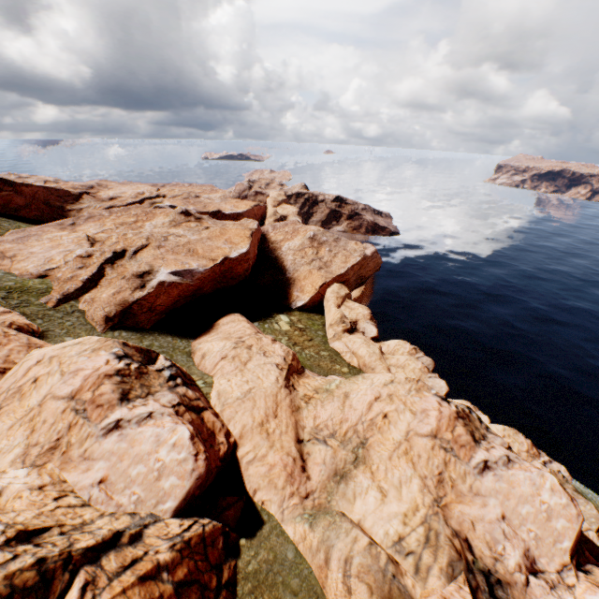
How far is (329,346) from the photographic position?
1634 inches

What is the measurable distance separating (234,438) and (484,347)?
40.9 metres

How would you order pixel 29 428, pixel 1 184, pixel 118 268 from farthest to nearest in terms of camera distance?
1. pixel 1 184
2. pixel 118 268
3. pixel 29 428

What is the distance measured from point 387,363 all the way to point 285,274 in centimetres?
2622

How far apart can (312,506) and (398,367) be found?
21.4m

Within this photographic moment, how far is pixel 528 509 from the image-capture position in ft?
66.1

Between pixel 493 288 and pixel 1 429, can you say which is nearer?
pixel 1 429

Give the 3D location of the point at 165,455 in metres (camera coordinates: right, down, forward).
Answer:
(-7.86, 9.12, 17.53)

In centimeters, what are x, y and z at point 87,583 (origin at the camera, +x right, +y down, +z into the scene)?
(-778, 1043, 1099)

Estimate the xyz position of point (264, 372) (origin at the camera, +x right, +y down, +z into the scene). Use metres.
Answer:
(-3.37, 6.96, 28.72)

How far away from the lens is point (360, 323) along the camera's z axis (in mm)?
45125

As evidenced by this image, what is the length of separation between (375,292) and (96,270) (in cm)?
4643

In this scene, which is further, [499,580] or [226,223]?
[226,223]

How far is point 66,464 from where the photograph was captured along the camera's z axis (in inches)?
686

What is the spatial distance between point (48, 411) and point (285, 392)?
17.0 m

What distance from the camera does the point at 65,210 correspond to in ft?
210

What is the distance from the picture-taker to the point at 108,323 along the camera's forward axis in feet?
109

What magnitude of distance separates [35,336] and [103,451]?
61.7 feet

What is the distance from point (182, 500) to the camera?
1691 centimetres

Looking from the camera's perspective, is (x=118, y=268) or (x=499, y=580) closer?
(x=499, y=580)

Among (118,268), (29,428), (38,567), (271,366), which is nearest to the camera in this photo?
(38,567)

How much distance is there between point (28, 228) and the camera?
49.4 metres

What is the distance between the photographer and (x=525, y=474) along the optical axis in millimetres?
21156
